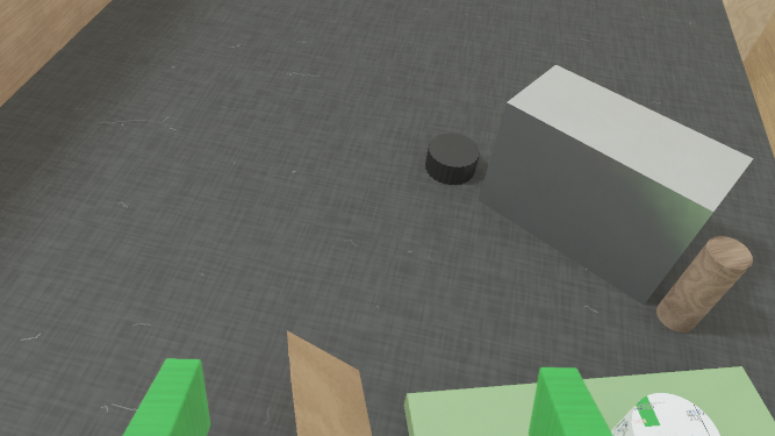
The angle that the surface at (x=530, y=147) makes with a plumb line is 0 deg.
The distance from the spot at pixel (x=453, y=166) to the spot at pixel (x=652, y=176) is 6 in.
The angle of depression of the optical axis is 48 deg.
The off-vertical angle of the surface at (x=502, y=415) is 90 deg.
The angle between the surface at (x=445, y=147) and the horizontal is 0 deg.
